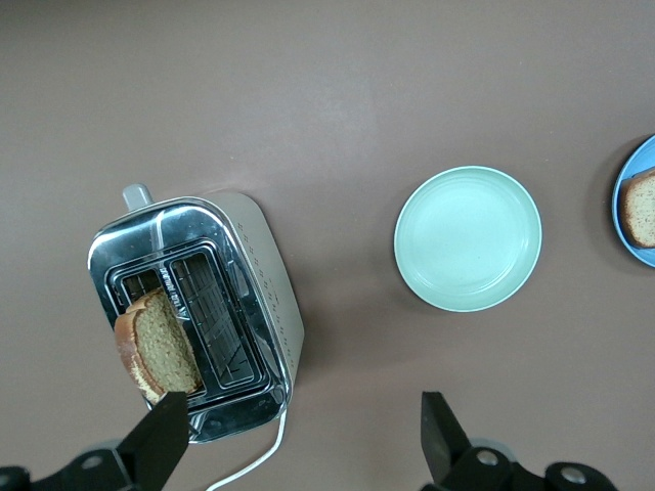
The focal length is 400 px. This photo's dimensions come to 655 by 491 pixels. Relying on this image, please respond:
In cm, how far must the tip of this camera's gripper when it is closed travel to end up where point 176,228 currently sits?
25.8

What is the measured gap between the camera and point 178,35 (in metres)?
0.51

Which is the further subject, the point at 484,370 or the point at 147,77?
the point at 484,370

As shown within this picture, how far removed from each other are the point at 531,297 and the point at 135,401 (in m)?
0.61

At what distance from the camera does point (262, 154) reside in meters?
0.54

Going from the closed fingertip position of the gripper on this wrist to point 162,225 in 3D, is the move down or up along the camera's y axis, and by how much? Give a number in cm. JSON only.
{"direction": "up", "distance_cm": 8.5}

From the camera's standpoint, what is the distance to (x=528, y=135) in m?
0.53

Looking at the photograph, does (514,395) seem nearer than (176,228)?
No

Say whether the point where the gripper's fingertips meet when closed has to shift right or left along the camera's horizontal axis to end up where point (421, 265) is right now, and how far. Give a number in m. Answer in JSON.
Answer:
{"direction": "right", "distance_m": 0.136}

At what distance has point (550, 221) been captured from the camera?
1.799 feet

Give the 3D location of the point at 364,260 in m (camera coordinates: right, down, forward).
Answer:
(0.048, 0.015, 0.560)

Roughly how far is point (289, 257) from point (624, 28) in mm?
526

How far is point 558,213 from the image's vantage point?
1.792 ft

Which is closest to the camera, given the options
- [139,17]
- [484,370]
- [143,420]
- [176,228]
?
[143,420]

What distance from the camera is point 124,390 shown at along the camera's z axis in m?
0.60

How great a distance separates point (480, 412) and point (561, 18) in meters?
0.56

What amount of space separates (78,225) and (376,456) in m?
0.56

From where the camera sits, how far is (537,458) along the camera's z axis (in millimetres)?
614

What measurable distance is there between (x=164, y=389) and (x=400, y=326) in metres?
0.33

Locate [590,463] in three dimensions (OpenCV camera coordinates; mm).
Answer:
(405, 335, 615)

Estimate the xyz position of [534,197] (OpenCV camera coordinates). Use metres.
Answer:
(0.281, -0.072, 0.543)

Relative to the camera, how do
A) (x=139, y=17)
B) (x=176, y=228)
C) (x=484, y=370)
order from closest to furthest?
(x=176, y=228)
(x=139, y=17)
(x=484, y=370)

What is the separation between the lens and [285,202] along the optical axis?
54.7cm

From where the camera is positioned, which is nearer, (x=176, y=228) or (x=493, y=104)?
(x=176, y=228)

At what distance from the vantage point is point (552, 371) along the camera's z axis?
588 mm

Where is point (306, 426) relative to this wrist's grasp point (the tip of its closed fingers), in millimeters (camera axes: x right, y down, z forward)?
(-27, 209, 444)

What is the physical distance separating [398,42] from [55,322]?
0.62 metres
